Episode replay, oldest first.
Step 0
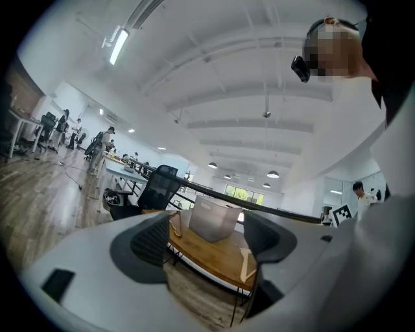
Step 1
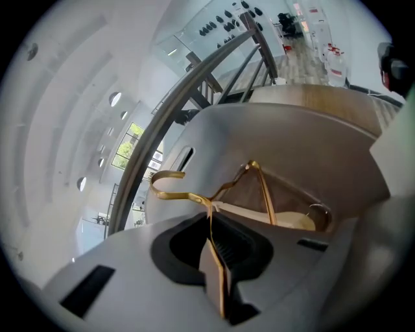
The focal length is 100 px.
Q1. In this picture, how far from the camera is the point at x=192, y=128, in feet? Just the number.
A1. 0.7

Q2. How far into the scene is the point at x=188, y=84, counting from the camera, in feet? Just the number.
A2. 1.2

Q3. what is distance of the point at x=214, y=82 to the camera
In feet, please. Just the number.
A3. 6.5

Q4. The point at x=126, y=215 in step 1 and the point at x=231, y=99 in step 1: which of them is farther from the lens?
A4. point at x=231, y=99 in step 1

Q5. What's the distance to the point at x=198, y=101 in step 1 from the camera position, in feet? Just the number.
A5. 1.4

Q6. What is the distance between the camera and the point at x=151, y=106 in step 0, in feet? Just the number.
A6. 10.9

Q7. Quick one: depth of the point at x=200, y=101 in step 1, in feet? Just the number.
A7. 1.5

